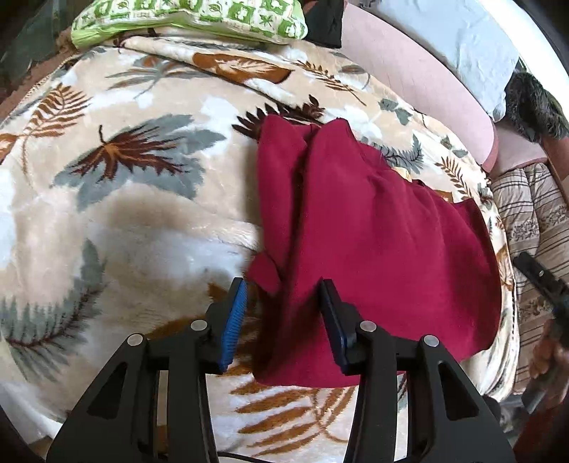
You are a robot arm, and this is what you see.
Input: What is the true 3D distance from the crimson garment at (373, 228) to point (366, 93)?
Output: 12.6 inches.
Input: Is point (366, 93) nearer the camera than point (341, 350) is? True or false?
Output: False.
Input: Is the gap between the camera and the crimson garment at (373, 228) smaller than 3 inches? True or false?
Output: False.
Input: Quick one: point (180, 259) or point (393, 224), which is farther out from the camera?
Output: Point (393, 224).
Input: I want the one farther from the camera, the leaf-patterned blanket at (135, 199) or point (254, 126).
Output: Point (254, 126).
Input: Work out how far point (315, 414) is from the camera's viewpoint.
Output: 4.7 inches.
Input: Can you tell how far point (370, 194) is from the camera?
Output: 7.1 inches.
